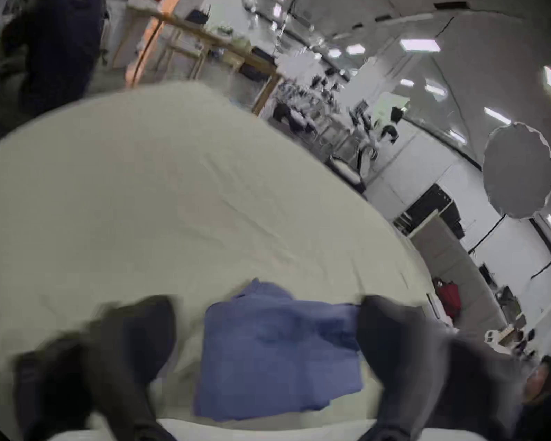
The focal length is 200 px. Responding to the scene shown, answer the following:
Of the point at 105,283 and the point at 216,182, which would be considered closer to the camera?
the point at 105,283

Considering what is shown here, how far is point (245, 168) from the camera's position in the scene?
48.2 centimetres

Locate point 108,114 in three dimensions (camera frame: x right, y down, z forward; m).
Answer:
(-0.356, -0.221, 0.273)

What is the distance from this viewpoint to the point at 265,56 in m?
5.78

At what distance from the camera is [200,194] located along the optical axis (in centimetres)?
32.0

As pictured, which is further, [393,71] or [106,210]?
[393,71]

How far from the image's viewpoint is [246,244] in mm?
314

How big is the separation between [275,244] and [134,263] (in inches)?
9.40

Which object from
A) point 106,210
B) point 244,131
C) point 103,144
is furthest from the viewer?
point 244,131

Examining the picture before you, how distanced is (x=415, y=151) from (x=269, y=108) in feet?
9.90

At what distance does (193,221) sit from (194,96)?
25.02 inches

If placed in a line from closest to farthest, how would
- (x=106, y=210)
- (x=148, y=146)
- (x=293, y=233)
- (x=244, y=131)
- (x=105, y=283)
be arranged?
1. (x=105, y=283)
2. (x=106, y=210)
3. (x=148, y=146)
4. (x=293, y=233)
5. (x=244, y=131)

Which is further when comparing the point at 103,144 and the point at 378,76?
the point at 378,76

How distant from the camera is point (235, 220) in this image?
33.4 cm

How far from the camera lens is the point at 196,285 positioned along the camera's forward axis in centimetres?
21.5

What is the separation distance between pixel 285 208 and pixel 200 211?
0.23 meters

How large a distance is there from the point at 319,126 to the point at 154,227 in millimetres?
5119

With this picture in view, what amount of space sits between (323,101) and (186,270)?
3.96 metres

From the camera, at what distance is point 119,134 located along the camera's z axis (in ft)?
0.88

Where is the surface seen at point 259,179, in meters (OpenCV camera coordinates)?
(-0.040, -0.105, 0.494)

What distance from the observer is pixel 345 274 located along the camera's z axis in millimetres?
445

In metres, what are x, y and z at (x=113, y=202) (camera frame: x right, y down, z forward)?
(-0.210, -0.019, 0.198)

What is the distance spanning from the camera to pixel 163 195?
10.38 inches
